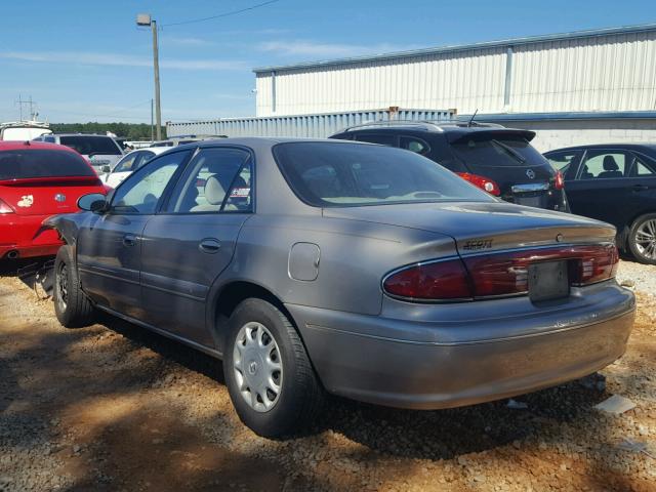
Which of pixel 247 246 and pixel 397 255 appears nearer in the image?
pixel 397 255

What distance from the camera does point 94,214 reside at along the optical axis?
5207mm

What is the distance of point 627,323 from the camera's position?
3.40 m

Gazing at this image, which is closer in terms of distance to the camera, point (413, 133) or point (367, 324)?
point (367, 324)

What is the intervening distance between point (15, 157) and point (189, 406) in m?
4.97

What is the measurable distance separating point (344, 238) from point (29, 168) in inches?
222

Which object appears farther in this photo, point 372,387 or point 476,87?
point 476,87

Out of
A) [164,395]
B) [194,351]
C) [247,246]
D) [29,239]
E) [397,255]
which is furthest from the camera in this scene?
[29,239]

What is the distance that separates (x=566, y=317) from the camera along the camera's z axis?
3033 mm

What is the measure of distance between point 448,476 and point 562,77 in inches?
801

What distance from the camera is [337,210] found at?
10.7 feet

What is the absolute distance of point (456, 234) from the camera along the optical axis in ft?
9.41

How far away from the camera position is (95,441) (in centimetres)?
347

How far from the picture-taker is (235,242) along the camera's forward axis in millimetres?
3572

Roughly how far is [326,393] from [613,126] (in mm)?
16508

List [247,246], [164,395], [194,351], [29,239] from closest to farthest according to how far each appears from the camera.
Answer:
[247,246], [164,395], [194,351], [29,239]

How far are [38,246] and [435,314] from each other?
5628 millimetres

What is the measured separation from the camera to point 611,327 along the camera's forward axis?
3.26 m

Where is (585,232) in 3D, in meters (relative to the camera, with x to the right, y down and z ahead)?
(1.29, -0.07, 3.26)

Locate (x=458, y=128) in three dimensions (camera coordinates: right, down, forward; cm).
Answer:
(146, -131, 730)

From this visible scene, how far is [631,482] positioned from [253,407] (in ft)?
6.12

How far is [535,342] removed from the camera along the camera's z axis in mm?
2902

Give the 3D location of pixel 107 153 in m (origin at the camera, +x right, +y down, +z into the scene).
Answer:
(-6.08, -2.55, 18.00)
